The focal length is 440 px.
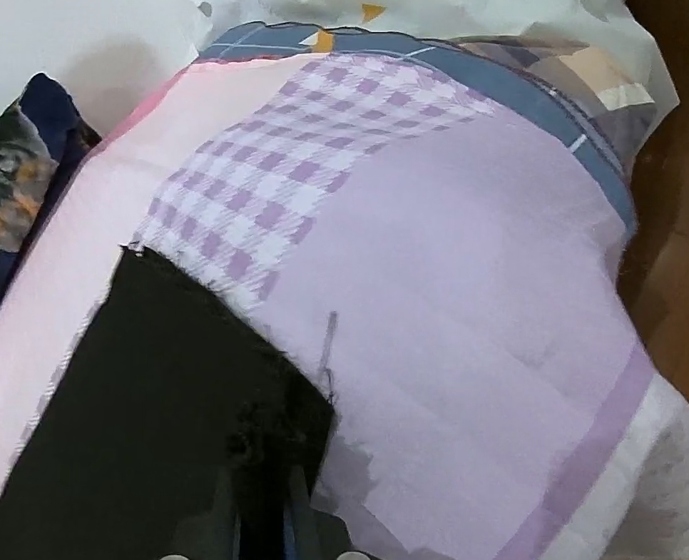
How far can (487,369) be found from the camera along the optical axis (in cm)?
10.6

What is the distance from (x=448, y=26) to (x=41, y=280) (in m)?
0.394

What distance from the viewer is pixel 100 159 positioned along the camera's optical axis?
15.53 inches

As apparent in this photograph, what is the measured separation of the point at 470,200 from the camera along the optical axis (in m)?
0.139

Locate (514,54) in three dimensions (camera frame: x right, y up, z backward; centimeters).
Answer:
(11.5, 14.9, -24.5)

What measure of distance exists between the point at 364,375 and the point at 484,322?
3.7 centimetres

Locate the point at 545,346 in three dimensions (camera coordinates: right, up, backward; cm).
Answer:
(5.1, -1.4, -10.2)

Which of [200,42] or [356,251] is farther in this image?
[200,42]

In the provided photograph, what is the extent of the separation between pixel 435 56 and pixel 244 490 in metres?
0.277

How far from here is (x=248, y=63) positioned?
1.185 feet

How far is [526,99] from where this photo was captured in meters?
0.225

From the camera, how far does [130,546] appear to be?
0.128 metres

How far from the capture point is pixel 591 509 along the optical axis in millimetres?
78

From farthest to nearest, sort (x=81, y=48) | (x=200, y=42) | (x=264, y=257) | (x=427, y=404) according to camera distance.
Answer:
(x=200, y=42)
(x=81, y=48)
(x=264, y=257)
(x=427, y=404)

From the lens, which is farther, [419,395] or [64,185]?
[64,185]

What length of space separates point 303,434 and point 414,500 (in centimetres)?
3.6

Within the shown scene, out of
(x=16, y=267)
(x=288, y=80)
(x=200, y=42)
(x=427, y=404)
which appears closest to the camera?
(x=427, y=404)

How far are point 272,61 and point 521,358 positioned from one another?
321 millimetres

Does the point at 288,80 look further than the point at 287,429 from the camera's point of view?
Yes

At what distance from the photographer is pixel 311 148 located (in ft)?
0.635

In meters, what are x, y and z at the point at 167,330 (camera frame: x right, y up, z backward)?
(-0.074, -0.020, -0.175)

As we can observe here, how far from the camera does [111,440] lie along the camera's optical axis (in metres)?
0.162

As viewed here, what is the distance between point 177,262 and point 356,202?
9.6 centimetres
